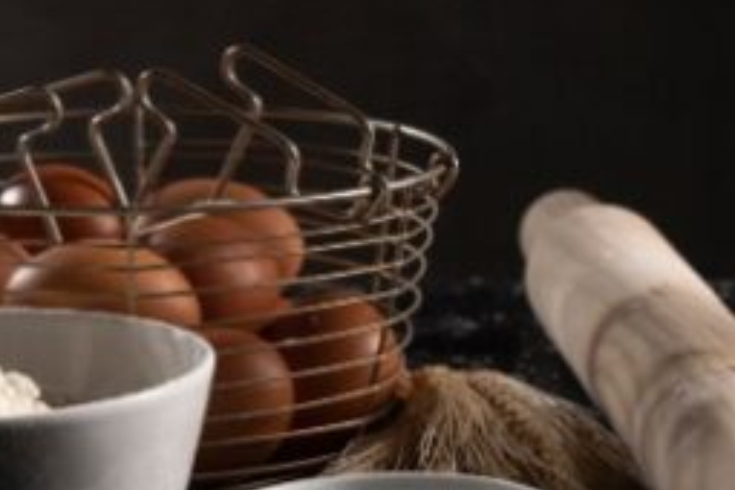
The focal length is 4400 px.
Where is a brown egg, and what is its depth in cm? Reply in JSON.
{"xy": [105, 283], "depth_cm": 137.3}
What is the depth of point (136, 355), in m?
1.307
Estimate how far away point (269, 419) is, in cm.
138.8
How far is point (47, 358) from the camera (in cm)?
131.5
